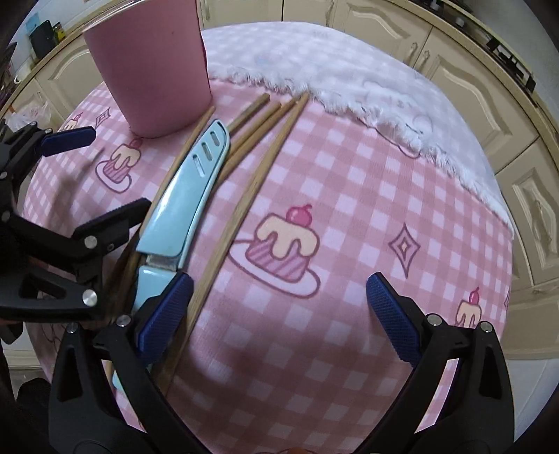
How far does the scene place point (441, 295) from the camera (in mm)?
110

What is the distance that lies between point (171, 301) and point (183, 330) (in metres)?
0.03

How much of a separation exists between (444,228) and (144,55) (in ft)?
0.76

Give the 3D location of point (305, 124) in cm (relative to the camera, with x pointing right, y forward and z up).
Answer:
(1.8, 15.3, 6.8)

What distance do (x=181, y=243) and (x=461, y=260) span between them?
0.632 ft

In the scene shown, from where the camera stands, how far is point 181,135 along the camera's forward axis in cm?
14.6

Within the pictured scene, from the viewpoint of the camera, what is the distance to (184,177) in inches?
4.62

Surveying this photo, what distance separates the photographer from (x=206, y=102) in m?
0.15

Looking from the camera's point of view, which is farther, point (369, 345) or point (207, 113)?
point (207, 113)

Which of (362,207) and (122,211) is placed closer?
(122,211)

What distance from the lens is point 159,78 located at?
0.10 meters

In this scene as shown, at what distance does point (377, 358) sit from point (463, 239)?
11.3 centimetres

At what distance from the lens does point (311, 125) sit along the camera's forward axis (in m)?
0.15

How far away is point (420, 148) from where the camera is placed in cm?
14.8

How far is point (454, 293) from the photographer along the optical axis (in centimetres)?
11.0

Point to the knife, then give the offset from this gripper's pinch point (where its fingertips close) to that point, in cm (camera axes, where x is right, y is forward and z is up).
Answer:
(188, 199), offset (-5.4, -1.4, 4.6)

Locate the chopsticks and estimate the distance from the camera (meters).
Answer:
(244, 206), 0.124 meters

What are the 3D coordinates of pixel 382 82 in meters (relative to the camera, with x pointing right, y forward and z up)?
(0.109, 0.182, 0.143)

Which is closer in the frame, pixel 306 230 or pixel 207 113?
pixel 306 230
